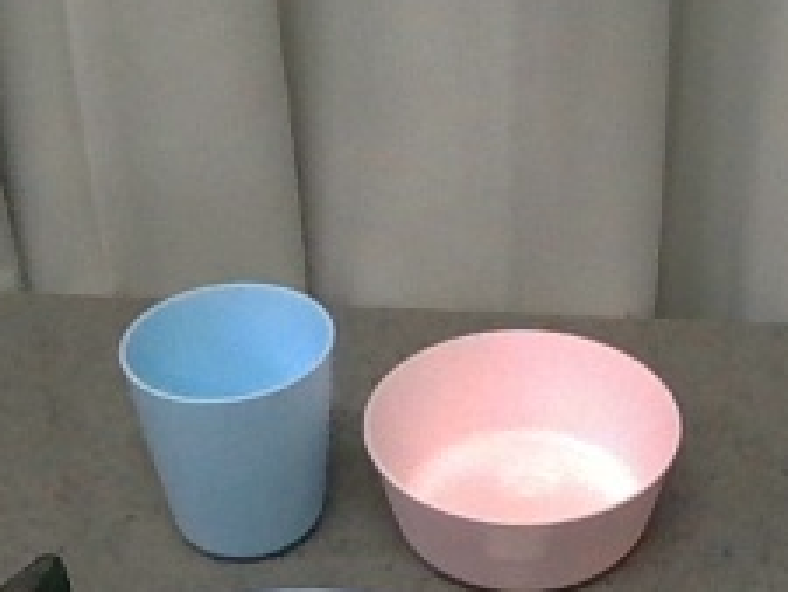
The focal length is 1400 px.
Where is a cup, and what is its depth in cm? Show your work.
Pixel: (229, 366)
Opposite edges: (225, 285), (225, 555)
Size in pixels = 555 - 285 = 270 px
True size ~ 10.3 cm
Depth = focal length * true size / size in pixels = 1400 * 10.3 / 270 = 53.4 cm
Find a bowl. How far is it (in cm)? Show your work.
Pixel: (523, 446)
Opposite edges: (372, 460), (674, 460)
Size in pixels = 674 - 372 = 302 px
True size ~ 11.6 cm
Depth = focal length * true size / size in pixels = 1400 * 11.6 / 302 = 53.8 cm
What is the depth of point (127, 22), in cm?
60.8
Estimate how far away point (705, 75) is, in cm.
64.5
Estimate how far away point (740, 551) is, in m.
0.53
